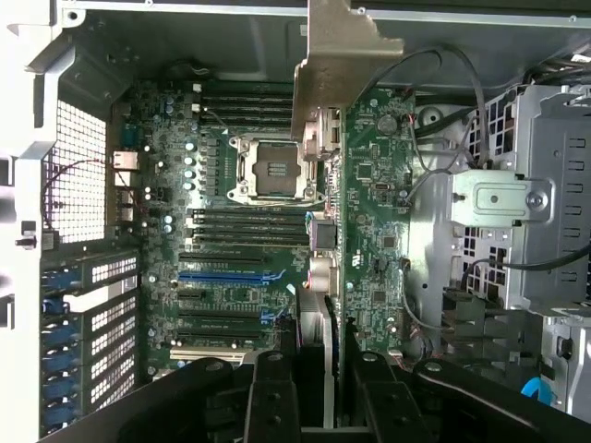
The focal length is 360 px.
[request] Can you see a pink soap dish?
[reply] No.
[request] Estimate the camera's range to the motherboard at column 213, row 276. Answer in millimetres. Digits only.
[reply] 384
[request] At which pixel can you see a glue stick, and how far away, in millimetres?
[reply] Not in frame.
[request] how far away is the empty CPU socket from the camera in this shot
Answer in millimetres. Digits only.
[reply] 382
